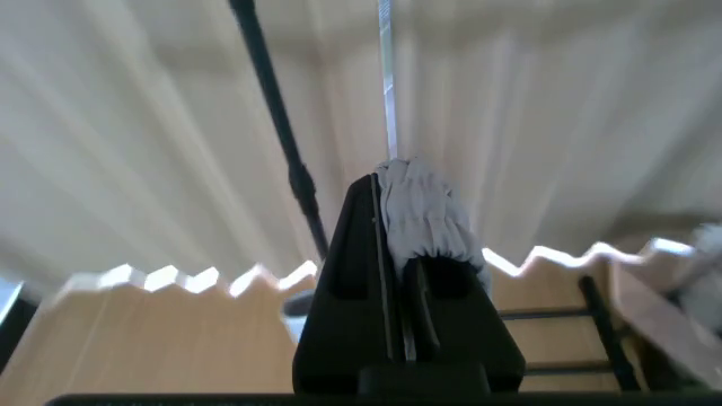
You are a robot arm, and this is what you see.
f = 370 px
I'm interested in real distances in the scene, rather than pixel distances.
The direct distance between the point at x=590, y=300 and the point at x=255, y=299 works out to forty-two inches.
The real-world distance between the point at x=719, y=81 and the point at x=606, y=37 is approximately ten inches.
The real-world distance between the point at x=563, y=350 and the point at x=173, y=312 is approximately fifty inches.
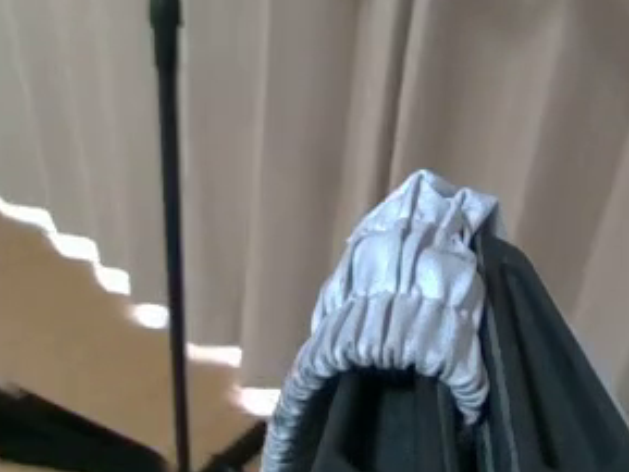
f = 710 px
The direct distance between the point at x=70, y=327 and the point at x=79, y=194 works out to eleven inches.
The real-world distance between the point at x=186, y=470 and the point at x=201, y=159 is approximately nineteen inches.
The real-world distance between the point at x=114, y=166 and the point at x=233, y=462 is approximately twenty-one inches.
